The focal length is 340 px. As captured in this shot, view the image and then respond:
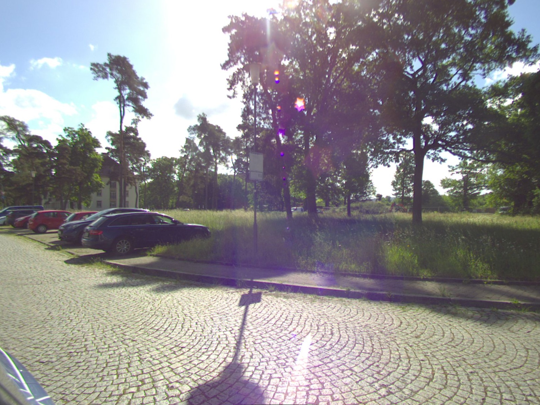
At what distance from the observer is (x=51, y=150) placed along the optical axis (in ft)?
199

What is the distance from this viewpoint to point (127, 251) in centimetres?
1172

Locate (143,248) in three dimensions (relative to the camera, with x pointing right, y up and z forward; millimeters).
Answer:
(-4443, -1591, 12074)

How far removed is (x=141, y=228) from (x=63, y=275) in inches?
157

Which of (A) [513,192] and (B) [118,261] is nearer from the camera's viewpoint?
(B) [118,261]

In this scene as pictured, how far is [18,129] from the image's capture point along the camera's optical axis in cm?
7063

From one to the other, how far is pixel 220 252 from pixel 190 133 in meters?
62.4

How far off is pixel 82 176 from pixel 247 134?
106ft

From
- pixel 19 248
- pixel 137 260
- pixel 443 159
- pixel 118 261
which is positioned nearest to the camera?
pixel 137 260

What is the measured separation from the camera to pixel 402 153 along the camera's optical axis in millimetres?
22844

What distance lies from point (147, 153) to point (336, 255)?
73.3 metres

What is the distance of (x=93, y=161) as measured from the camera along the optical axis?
7334 cm

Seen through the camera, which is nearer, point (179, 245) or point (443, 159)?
point (179, 245)

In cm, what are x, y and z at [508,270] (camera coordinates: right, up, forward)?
(506, -140, 696)

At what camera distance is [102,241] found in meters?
11.3

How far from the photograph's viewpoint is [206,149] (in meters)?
70.2

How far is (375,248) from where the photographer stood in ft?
26.9

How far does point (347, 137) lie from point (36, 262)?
65.5 ft

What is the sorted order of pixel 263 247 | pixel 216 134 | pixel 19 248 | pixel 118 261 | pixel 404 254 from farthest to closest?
pixel 216 134, pixel 19 248, pixel 118 261, pixel 263 247, pixel 404 254

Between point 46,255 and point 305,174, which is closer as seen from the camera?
point 46,255

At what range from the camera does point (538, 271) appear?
691 centimetres

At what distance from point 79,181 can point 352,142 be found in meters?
60.2

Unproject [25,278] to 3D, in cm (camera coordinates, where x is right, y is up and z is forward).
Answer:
(-545, -165, 773)
